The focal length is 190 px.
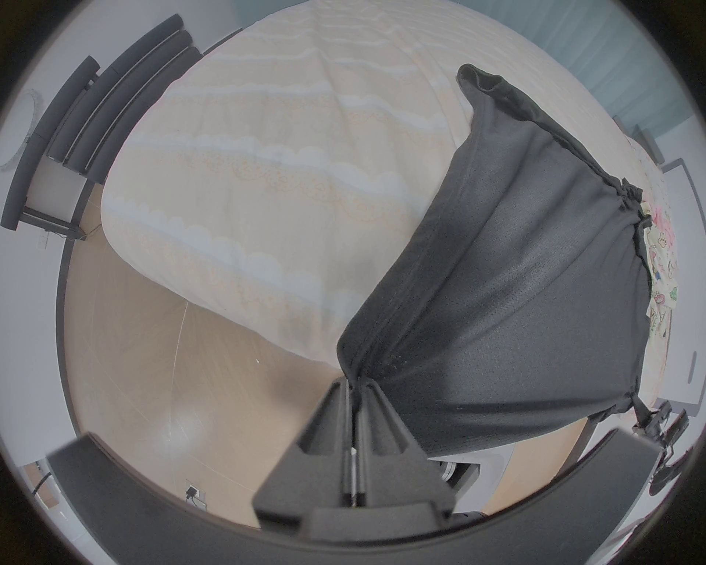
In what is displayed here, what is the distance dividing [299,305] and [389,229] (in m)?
0.069

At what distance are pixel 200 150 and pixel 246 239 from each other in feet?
0.333

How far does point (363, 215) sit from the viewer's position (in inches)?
4.34

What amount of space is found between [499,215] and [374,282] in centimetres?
10.1

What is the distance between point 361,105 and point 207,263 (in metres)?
0.164

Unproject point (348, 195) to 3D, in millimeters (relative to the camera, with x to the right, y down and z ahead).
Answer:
(-2, -53, 111)

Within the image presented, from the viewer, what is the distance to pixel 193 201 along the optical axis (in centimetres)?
10.9

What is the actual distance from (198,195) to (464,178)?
0.609 ft

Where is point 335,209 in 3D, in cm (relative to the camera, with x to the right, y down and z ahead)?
(-0.9, -4.4, 11.0)

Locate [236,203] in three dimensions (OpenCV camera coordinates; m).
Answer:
(-0.076, -0.052, 0.109)

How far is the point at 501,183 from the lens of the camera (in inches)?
4.15

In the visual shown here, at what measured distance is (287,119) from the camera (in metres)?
0.115

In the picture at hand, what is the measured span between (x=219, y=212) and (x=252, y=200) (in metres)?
0.026

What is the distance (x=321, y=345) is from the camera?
114mm

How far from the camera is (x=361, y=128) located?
11.5 centimetres

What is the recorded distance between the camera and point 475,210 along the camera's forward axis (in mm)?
105

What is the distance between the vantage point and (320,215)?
0.360 feet

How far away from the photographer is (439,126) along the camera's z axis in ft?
0.385
